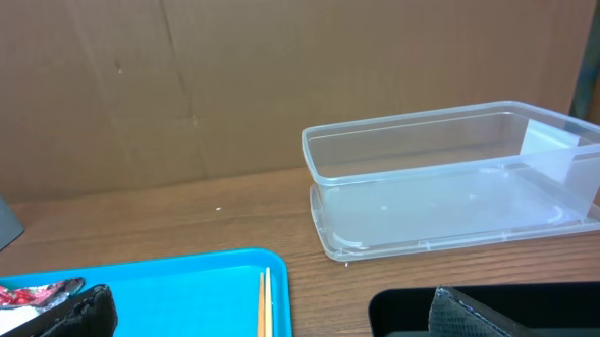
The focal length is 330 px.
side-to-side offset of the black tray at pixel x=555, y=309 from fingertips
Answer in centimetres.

22.2cm to the right.

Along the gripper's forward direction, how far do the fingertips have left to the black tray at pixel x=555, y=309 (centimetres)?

Looks like 12.2cm.

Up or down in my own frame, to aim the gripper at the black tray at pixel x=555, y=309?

The gripper should go down.

